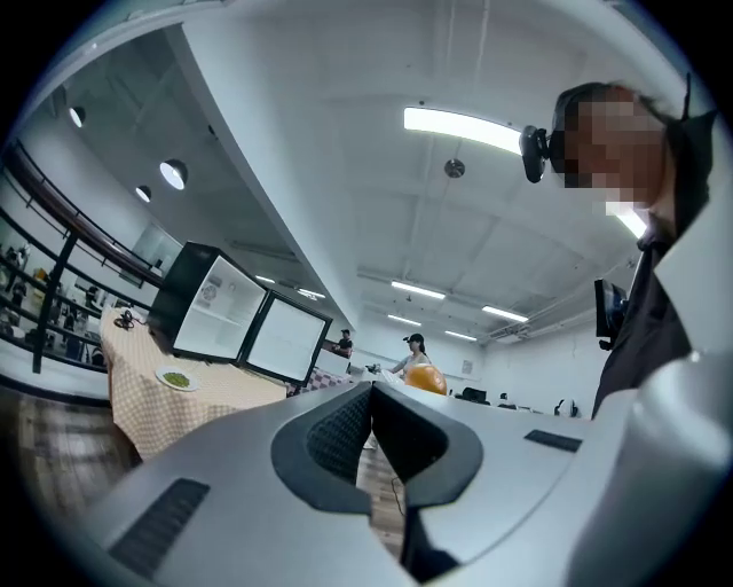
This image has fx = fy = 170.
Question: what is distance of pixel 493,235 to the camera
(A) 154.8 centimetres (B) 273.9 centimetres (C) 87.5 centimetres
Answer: B

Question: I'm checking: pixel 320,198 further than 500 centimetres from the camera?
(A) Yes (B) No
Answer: B

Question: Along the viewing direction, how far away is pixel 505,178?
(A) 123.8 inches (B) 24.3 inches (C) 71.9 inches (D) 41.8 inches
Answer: C

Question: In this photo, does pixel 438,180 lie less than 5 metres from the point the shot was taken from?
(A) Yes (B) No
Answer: A

